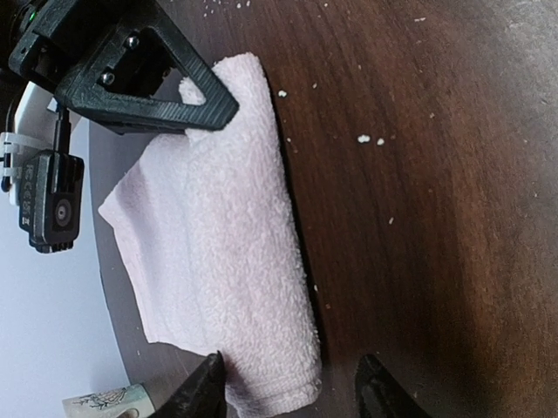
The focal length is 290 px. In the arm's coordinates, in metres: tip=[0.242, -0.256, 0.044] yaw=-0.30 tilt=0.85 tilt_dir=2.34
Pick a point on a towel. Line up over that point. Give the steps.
Towel: at (198, 213)
Spot straight below the gripper: (344, 339)
Gap right in the image ≈ -0.045 m
Gap up in the image ≈ 0.053 m
Image right, in the arm's axes = (cos(yaw), sin(yaw)) = (cos(-0.30), sin(-0.30)) = (0.955, -0.296)
Image up, in the arm's axes = (-sin(yaw), cos(yaw)) = (0.296, 0.955)
Move = gap right · image right + gap up · image up = -0.045 · (0.955, -0.296) + 0.053 · (0.296, 0.955) = (-0.027, 0.064) m
New position = tip + move = (0.242, -0.256) + (-0.027, 0.064) = (0.215, -0.192) m
Distance to move = √((-0.027)² + 0.064²) = 0.069 m
Lined up before the move (within 0.02 m)? 0.069 ≥ 0.02, so no
